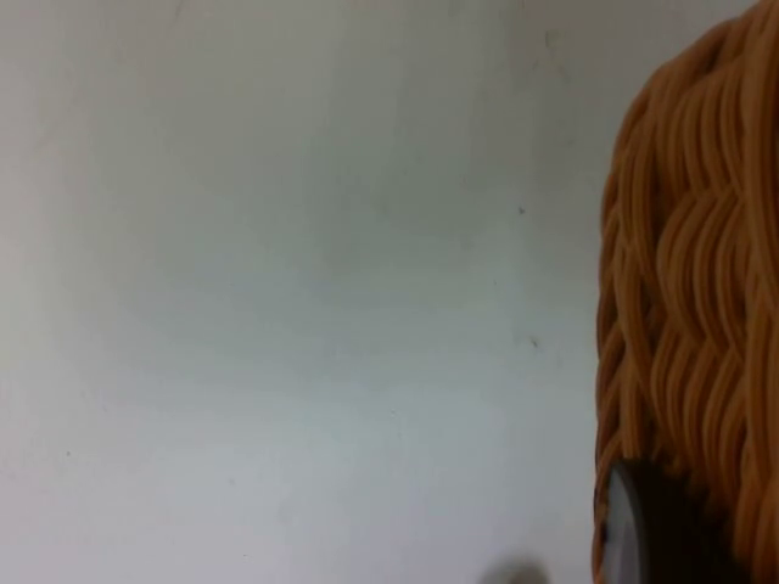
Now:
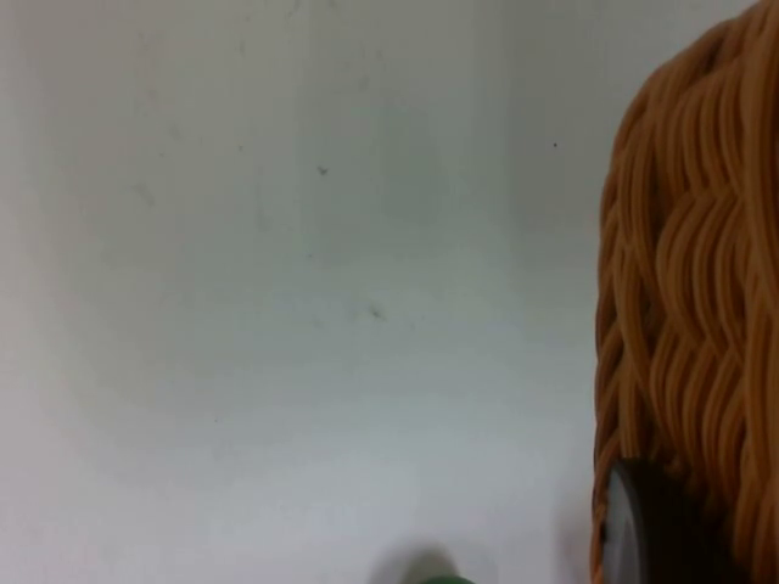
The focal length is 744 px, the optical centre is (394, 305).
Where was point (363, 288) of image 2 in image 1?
[529, 341]
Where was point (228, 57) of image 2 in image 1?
[470, 124]
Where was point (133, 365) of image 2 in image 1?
[341, 371]
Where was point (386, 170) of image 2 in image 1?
[569, 243]
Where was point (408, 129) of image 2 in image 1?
[593, 211]
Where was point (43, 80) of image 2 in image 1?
[330, 116]
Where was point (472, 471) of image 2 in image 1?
[581, 522]
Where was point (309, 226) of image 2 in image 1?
[500, 279]
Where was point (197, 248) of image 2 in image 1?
[412, 281]
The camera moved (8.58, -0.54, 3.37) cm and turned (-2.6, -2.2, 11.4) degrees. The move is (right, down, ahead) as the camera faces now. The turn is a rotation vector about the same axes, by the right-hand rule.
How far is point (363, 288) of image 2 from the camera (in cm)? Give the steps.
In image 1: (529, 341)
Lens distortion: small
Without the rotation = (529, 341) rotated by (2.6, 2.2, -11.4) degrees = (560, 277)
Shift in x = 560 - 363 = 197 px
Pixels from centre = 560 - 394 = 166 px
Depth = (focal length * move right - pixels from centre * move ahead) / shift = (744 * 8.58 - 166 * 3.37) / 197 = (6383.52 - 559.42) / 197 = 5824.1 / 197 = 29.6 cm
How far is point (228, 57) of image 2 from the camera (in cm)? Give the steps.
In image 1: (470, 124)
Lens distortion: small
Without the rotation = (470, 124) rotated by (2.6, 2.2, -11.4) degrees = (459, 73)
Shift in x = 459 - 228 = 231 px
Pixels from centre = 459 - 394 = 65 px
Depth = (focal length * move right - pixels from centre * move ahead) / shift = (744 * 8.58 - 65 * 3.37) / 231 = (6383.52 - 219.05) / 231 = 6164.47 / 231 = 26.7 cm
